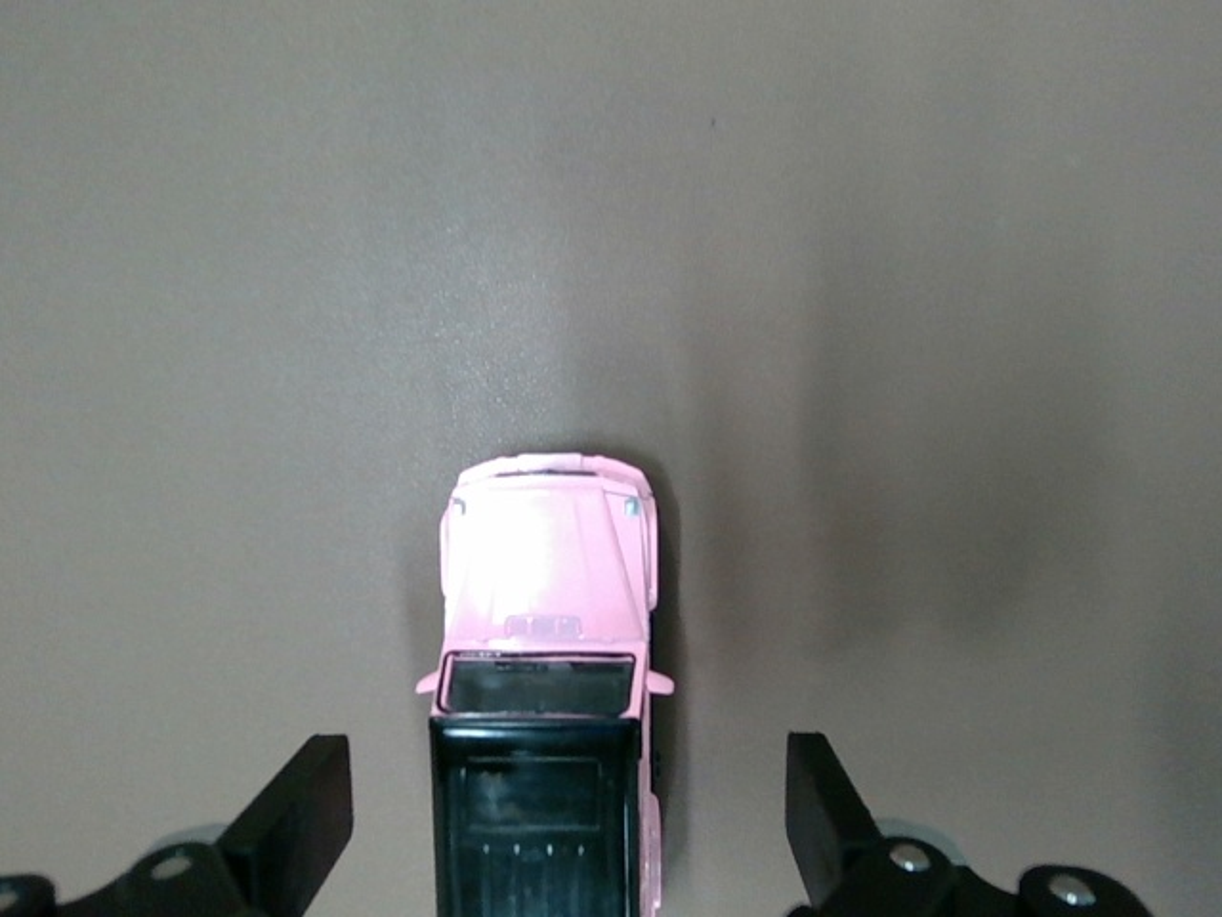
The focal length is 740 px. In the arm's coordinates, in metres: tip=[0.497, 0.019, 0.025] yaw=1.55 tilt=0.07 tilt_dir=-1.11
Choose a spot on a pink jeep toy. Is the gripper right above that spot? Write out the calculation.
Pink jeep toy: at (548, 633)
Where the gripper would land: (570, 746)
Gap right in the image ≈ -0.005 m
Gap up in the image ≈ 0.025 m
Image right, in the arm's axes = (cos(yaw), sin(yaw)) = (cos(1.55), sin(1.55)) = (0.021, 1.000)
Image up, in the arm's axes = (-sin(yaw), cos(yaw)) = (-1.000, 0.021)
Move = gap right * image right + gap up * image up = -0.005 * (0.021, 1.000) + 0.025 * (-1.000, 0.021) = (-0.025, -0.004) m
New position = tip + move = (0.497, 0.019) + (-0.025, -0.004) = (0.472, 0.015) m
Distance to move = sqrt((-0.025)^2 + (-0.004)^2) = 0.025 m
Lined up (within 0.02 m)? 0.025 >= 0.02, so no
